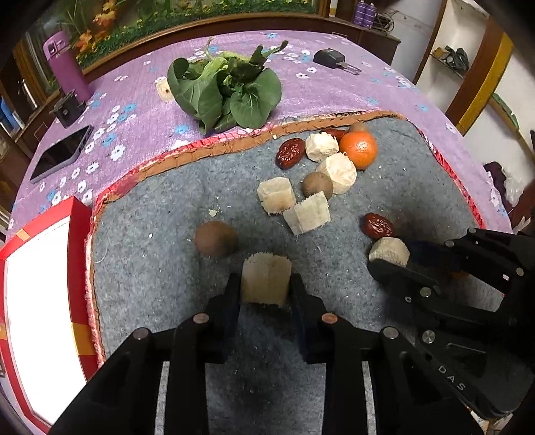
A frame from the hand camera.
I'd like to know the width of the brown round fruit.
Roughly 28 mm.
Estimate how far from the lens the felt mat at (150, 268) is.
Roughly 128 mm.
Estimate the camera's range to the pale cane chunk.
Roughly 103 mm.
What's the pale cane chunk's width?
Roughly 26 mm.
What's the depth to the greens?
Roughly 177 mm.
